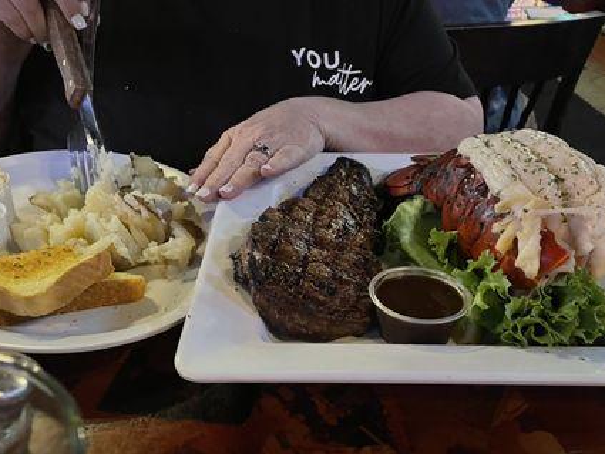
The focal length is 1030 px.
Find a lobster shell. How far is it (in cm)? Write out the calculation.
Pixel: (470, 211)
Opposite edges: (412, 164), (548, 272)
Apparent size = √((548 − 412)² + (272 − 164)²) = 174 px
Actual size ≈ 12.3 cm
Distance from the camera = focal length × actual size / apparent size = 1030 × 12.3 / 174 = 72.8 cm
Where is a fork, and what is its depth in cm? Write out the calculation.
Pixel: (86, 147)
Opposite edges: (83, 192), (87, 97)
Apparent size = √((87 − 83)² + (192 − 97)²) = 95 px
Actual size ≈ 6.8 cm
Distance from the camera = focal length × actual size / apparent size = 1030 × 6.8 / 95 = 73.7 cm
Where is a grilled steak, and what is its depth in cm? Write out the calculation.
Pixel: (315, 258)
Opposite edges: (285, 338), (350, 160)
Apparent size = √((350 − 285)² + (338 − 160)²) = 189 px
Actual size ≈ 11.8 cm
Distance from the camera = focal length × actual size / apparent size = 1030 × 11.8 / 189 = 64.3 cm
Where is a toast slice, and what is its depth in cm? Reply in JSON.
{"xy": [84, 299], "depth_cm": 63.3}
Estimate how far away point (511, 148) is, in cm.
71.7
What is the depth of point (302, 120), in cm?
76.3
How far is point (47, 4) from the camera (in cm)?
69.1
